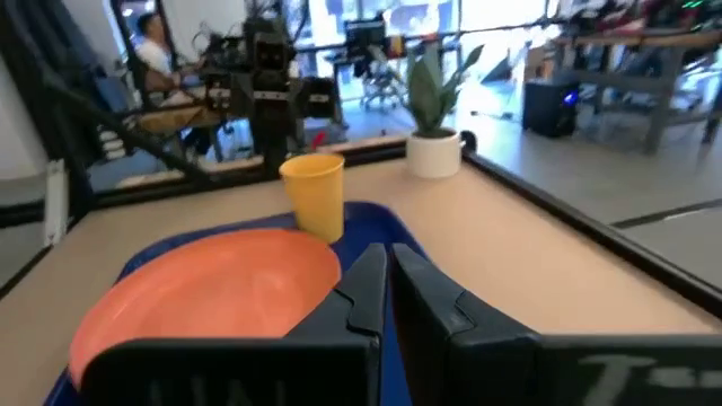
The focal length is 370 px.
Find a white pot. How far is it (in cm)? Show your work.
Location: (432, 152)
Endpoints: (406, 158), (460, 155)
Apparent span = √((460 − 406)² + (158 − 155)²) = 54 px
Physical span ≈ 10.0 cm
Distance from the camera = focal length × physical span / apparent span = 370 × 10.0 / 54 = 68.5 cm
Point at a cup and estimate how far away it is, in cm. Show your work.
Location: (319, 202)
Endpoints: (290, 198), (342, 198)
Apparent span = 342 − 290 = 52 px
Physical span ≈ 6.4 cm
Distance from the camera = focal length × physical span / apparent span = 370 × 6.4 / 52 = 45.5 cm
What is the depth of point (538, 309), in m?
0.35
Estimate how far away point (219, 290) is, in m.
0.40
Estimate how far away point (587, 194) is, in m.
2.50
